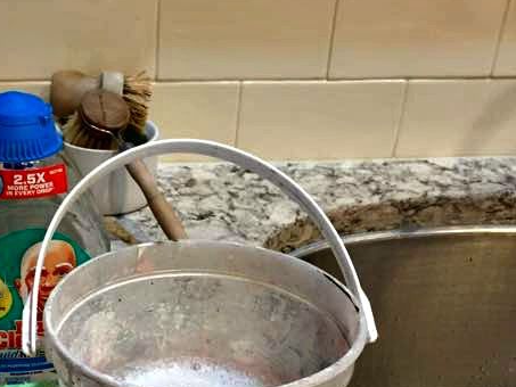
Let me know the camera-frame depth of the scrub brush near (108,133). around 109.2 cm
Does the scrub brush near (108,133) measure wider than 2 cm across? yes
